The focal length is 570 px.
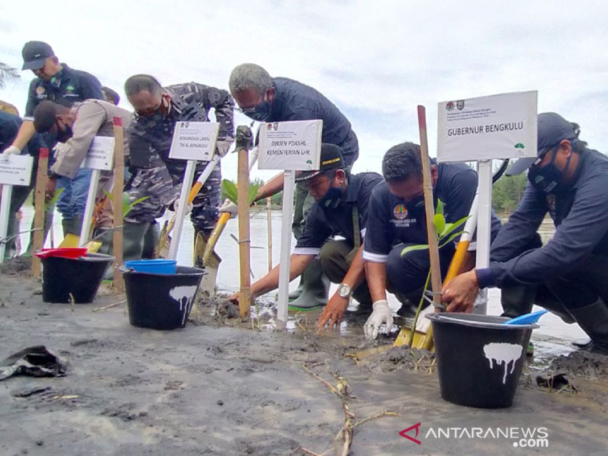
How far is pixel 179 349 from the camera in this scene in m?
2.68

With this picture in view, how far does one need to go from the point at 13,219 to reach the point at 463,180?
15.9ft

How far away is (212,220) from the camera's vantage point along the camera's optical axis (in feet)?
16.2

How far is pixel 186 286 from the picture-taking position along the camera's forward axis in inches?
122

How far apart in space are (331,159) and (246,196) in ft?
2.15

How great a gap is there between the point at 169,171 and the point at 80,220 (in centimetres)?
93

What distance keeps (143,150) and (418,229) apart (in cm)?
255

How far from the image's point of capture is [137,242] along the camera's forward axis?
4.87 meters

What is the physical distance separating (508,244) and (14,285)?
360 centimetres

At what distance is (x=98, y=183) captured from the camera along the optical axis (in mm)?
4909

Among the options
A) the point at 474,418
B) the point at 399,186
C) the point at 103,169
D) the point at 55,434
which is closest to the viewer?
the point at 55,434

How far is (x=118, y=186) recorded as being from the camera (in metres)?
3.99

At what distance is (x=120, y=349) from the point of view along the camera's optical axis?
2.59 metres

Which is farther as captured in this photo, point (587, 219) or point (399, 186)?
point (399, 186)

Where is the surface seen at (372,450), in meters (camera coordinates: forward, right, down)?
(1.64, 0.20, 0.64)

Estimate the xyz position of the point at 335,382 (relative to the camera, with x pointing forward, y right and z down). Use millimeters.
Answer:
(2264, 124, 615)

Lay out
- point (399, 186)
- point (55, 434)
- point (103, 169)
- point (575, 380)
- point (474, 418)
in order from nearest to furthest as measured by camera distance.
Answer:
point (55, 434), point (474, 418), point (575, 380), point (399, 186), point (103, 169)

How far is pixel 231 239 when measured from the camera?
1115 centimetres

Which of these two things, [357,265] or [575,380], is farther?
[357,265]

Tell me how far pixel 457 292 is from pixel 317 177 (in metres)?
1.50

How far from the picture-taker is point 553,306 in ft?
11.5

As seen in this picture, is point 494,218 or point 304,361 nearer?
point 304,361

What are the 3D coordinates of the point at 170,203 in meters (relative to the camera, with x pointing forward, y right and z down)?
(4.92, -1.16, -0.21)
